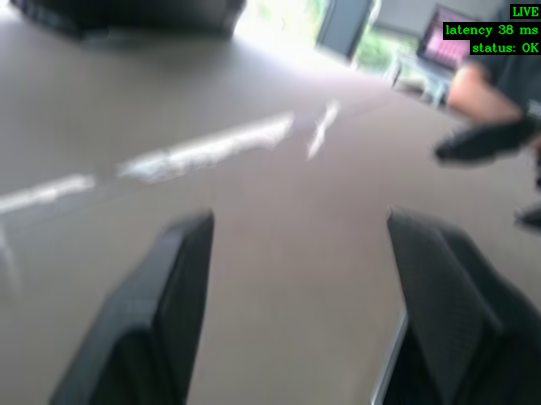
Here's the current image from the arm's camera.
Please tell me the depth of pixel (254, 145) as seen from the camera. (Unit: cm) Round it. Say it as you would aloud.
Twenty-nine centimetres
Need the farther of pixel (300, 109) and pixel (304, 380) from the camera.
Pixel (300, 109)
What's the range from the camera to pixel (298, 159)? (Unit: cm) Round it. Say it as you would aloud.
Twenty-nine centimetres
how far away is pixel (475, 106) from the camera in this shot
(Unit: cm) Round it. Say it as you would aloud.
Seventy-nine centimetres
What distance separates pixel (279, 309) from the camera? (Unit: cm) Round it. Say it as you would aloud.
Sixteen centimetres
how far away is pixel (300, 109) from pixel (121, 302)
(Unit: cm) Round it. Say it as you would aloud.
Thirty-six centimetres
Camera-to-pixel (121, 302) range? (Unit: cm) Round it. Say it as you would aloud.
Six centimetres
